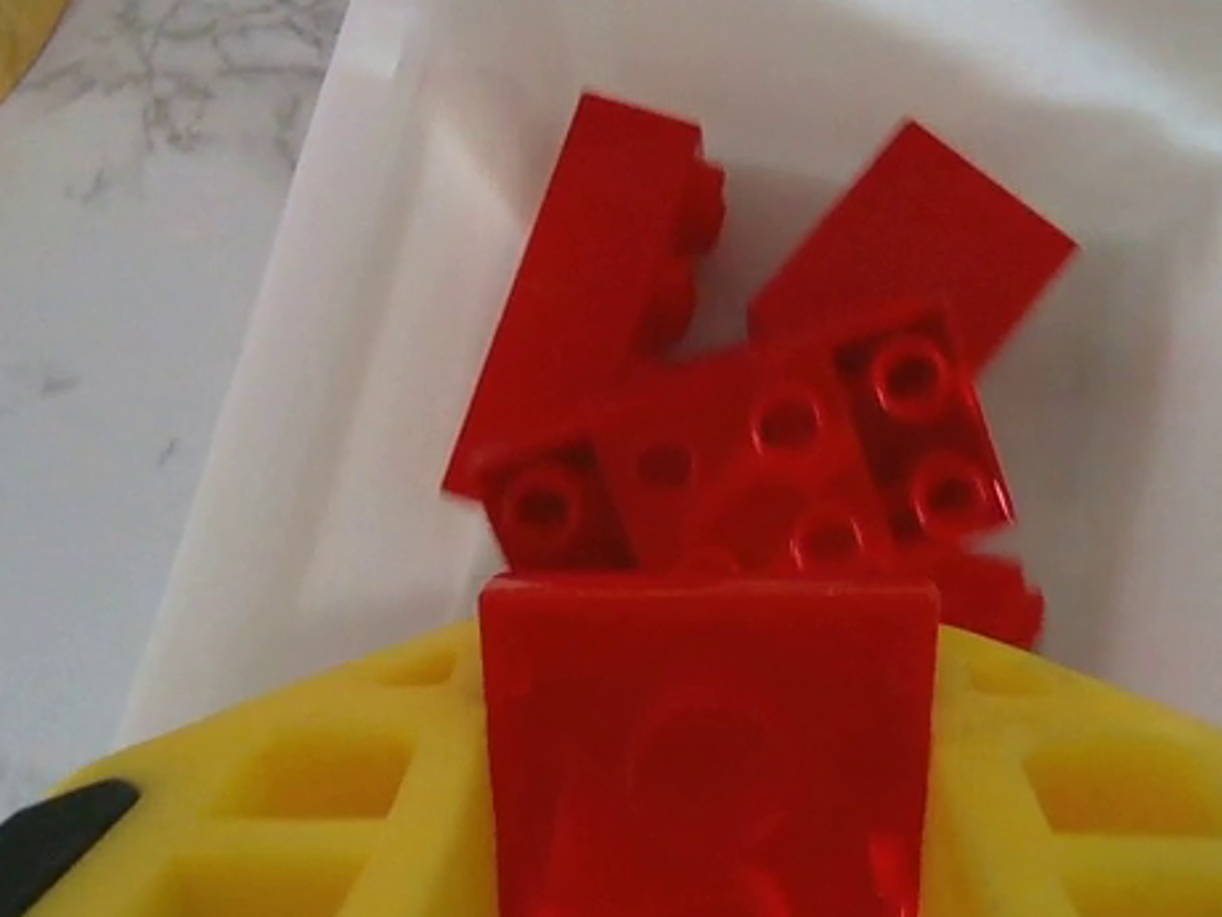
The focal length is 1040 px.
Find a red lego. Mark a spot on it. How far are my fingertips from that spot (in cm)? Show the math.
Where the fingertips would meet: pixel (711, 682), depth ≈ 9.5 cm
Red lego: pixel (709, 746), depth ≈ 7.1 cm
Forward = object depth - fingertip depth = 7.1 - 9.5 = -2.4 cm
Right of the fingertips ≈ 0.0 cm
Down from the fingertips ≈ -0.3 cm
Total distance = √(forward² + right² + down²) = √((-2.4)² + 0.0² + (-0.3)²) = 2.4 cm
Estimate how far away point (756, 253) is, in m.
0.183
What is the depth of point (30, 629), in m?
0.180
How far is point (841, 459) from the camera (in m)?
0.127
